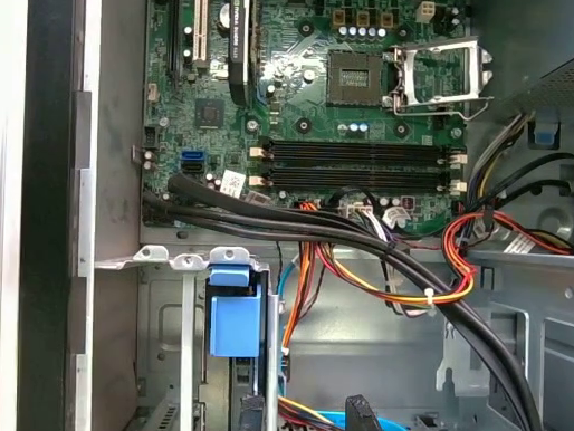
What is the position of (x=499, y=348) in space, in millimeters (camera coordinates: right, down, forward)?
(115, 72, 237)

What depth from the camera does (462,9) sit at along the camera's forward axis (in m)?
0.352

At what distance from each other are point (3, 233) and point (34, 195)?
210 millimetres

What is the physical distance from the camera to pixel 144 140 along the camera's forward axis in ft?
1.078

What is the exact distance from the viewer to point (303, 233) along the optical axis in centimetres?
26.9

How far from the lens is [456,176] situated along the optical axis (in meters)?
0.330

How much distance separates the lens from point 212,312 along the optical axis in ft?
0.622

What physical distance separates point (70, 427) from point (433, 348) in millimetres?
276

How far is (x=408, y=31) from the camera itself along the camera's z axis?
1.142 ft

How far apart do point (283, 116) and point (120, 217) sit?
0.464 feet

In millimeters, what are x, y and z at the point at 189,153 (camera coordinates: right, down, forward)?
(-73, -46, 329)

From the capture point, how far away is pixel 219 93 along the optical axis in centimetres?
33.9

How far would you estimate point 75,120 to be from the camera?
17.9 centimetres

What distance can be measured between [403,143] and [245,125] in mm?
122

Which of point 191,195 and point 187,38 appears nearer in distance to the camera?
point 191,195

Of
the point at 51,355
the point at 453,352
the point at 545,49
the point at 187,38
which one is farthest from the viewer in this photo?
the point at 187,38

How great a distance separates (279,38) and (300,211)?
0.153 meters

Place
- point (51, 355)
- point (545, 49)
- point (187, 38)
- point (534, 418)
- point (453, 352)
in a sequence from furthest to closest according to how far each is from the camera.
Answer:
point (187, 38) → point (453, 352) → point (545, 49) → point (534, 418) → point (51, 355)

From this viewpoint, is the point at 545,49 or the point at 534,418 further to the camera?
the point at 545,49

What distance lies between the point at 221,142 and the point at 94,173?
161 mm

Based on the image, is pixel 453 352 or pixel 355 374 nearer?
pixel 453 352

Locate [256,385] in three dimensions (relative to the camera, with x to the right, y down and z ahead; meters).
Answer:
(-0.014, 0.078, 0.197)

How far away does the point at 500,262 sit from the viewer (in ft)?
0.946
